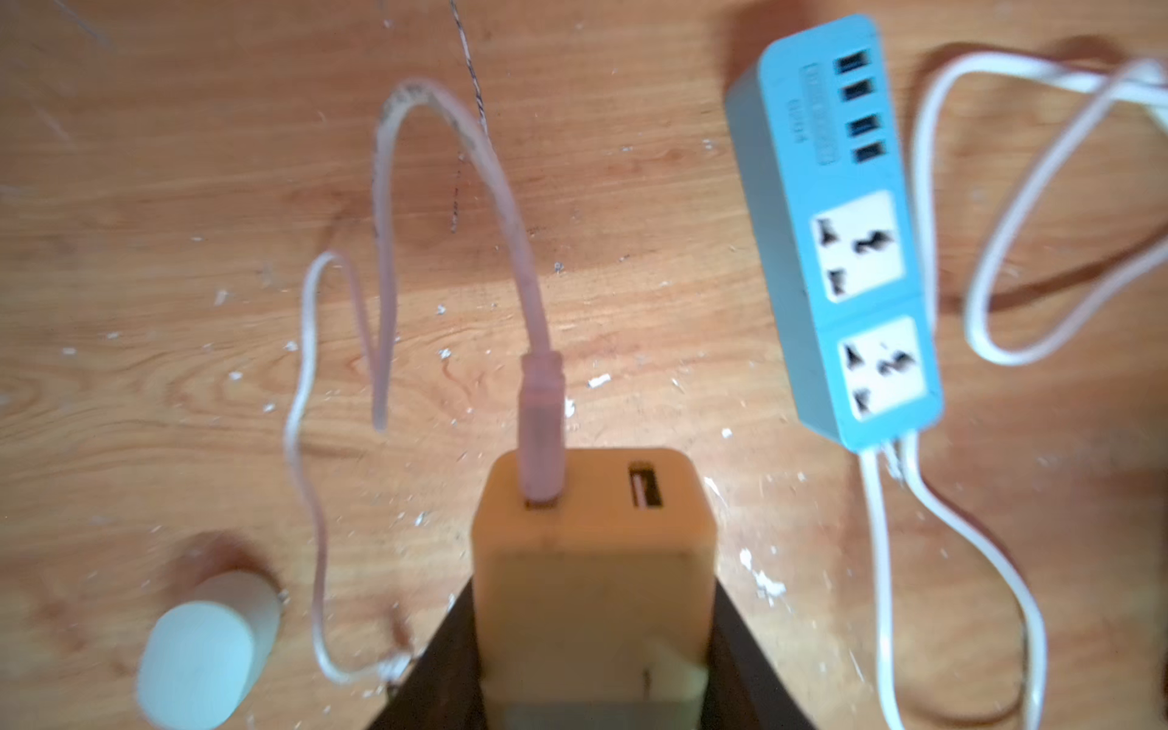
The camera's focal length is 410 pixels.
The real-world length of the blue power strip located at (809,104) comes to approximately 15.7 centimeters.
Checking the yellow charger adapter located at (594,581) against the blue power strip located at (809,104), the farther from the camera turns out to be the blue power strip.
